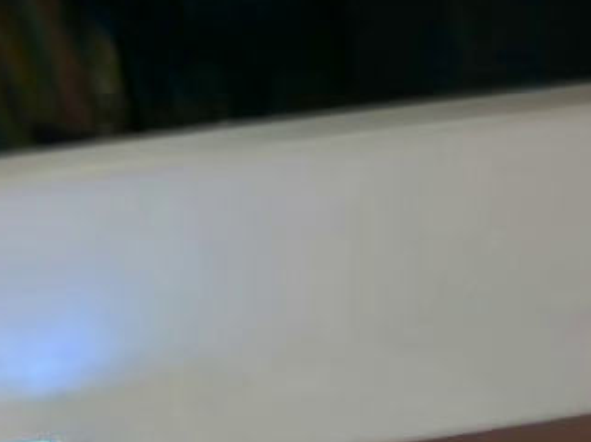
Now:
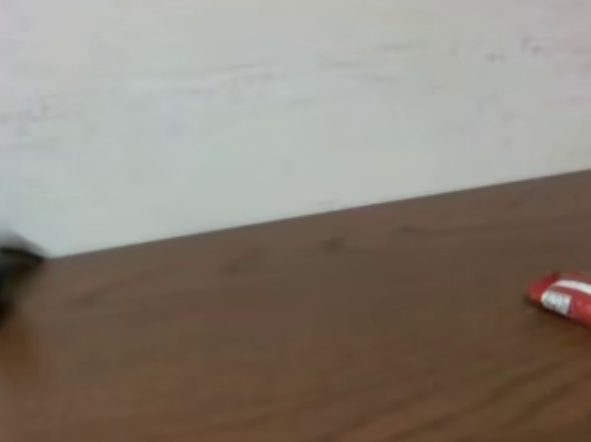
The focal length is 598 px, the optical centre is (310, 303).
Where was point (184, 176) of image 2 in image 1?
[240, 419]
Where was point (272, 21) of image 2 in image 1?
[321, 300]
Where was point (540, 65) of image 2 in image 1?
[547, 330]
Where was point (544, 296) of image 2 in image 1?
out of view
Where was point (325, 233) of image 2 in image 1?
out of view
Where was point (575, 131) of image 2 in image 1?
[583, 382]
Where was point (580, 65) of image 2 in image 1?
[583, 330]
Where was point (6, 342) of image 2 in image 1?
out of view
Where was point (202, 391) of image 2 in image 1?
out of view
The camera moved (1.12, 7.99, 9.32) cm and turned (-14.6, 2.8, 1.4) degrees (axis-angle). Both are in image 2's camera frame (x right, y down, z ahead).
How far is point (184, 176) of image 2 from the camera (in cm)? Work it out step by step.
Same point in image 1: (240, 419)
Lens distortion: small
Without the rotation = (240, 419) rotated by (14.6, -2.8, -1.4) degrees = (212, 267)
Disparity in y = 267 - 176 = 91 px
Pixels from centre = 267 - 303 = -36 px
Depth = (focal length * move down - pixels from centre * move ahead) / disparity = (598 * 7.99 - (-36) * 9.32) / 91 = (4778.02 - (-335.52)) / 91 = 5113.54 / 91 = 56.2 cm
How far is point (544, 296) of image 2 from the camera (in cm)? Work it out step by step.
Same point in image 1: out of view, so can't triangulate
Estimated depth ~ 42.0 cm
